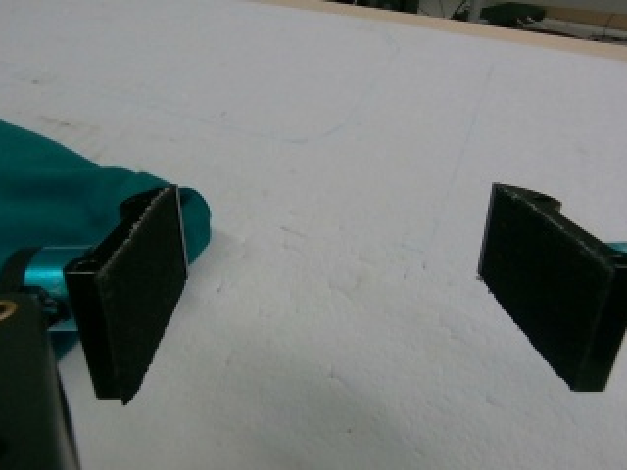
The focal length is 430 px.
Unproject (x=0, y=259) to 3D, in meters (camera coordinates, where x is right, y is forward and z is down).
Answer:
(-0.131, 0.173, 0.010)

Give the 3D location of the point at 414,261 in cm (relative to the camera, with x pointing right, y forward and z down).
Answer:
(4.4, 18.8, 1.2)

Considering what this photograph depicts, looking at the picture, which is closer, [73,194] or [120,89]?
[73,194]

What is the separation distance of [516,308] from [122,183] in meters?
0.168

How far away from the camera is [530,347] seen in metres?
0.161

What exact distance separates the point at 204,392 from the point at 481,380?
97mm

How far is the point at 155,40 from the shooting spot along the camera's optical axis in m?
0.356

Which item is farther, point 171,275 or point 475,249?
point 475,249

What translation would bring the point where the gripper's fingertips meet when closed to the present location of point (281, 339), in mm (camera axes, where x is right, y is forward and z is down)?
(-17, 49, 33)

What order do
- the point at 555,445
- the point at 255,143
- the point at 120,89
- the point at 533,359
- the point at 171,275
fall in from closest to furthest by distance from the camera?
the point at 171,275, the point at 555,445, the point at 533,359, the point at 255,143, the point at 120,89

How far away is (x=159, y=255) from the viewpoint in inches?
3.50

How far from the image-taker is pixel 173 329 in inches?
6.44

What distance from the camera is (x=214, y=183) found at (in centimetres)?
22.4

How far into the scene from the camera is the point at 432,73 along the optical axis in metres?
0.312

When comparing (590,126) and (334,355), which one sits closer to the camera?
(334,355)

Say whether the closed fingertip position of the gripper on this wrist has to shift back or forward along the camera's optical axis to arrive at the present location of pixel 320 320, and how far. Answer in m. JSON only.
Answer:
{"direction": "forward", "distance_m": 0.055}

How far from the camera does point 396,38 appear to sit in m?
0.356

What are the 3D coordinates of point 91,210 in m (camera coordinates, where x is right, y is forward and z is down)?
(-0.102, 0.191, -0.011)

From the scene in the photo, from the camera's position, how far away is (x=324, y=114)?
271mm

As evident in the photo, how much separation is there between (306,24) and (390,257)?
0.275 metres

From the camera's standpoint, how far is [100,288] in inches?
2.62

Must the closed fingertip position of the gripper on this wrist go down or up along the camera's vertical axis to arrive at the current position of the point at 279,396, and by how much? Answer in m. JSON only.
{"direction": "down", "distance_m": 0.049}

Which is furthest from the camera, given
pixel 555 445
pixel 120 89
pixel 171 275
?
pixel 120 89

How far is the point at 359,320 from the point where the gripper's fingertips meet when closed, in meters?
0.063

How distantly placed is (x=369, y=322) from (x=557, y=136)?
7.01 inches

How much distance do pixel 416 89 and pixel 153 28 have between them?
0.799 feet
